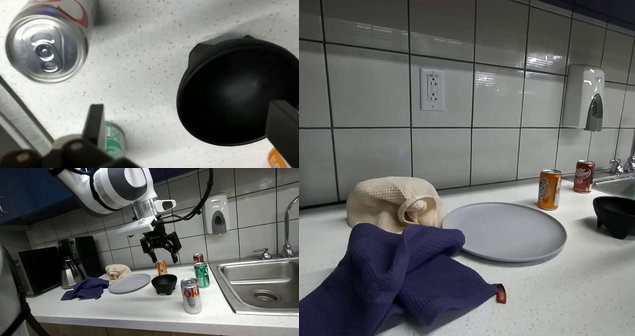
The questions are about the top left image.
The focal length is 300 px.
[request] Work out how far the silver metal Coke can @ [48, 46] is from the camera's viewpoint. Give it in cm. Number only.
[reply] 20.1
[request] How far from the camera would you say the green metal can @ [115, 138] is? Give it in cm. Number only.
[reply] 36.0
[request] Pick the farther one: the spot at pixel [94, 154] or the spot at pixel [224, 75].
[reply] spot at pixel [224, 75]
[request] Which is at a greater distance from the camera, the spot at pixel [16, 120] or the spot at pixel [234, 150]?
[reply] spot at pixel [234, 150]
